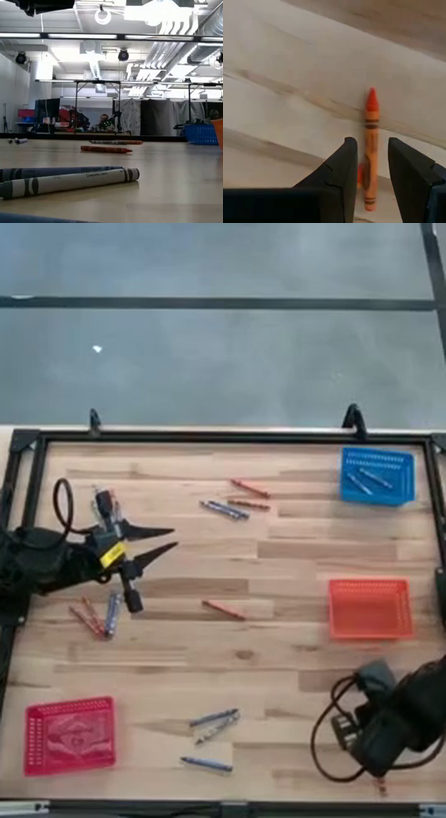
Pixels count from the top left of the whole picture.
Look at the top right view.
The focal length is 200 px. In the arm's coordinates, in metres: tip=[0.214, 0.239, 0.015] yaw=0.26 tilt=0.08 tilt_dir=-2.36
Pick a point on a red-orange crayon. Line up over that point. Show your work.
Red-orange crayon: pixel (369, 148)
Going straight down, the gripper lands at: (375, 128)
Offset right in the picture ≈ -0.004 m
Offset up in the picture ≈ -0.014 m
Picture right, in the arm's axes = (cos(yaw), sin(yaw)) = (cos(0.26), sin(0.26)) = (0.966, 0.257)
Picture up, in the arm's axes = (-sin(yaw), cos(yaw)) = (-0.257, 0.966)
Move = offset right * picture right + offset up * picture up = -0.004 * (0.966, 0.257) + (-0.014) * (-0.257, 0.966) = (0.000, -0.015) m
Target = tip + move = (0.214, 0.239) + (0.000, -0.015) = (0.214, 0.224) m
Length of the move = sqrt(0.000^2 + (-0.015)^2) = 0.015 m
Lined up before the move (within 0.02 m)? 0.015 < 0.02, so yes
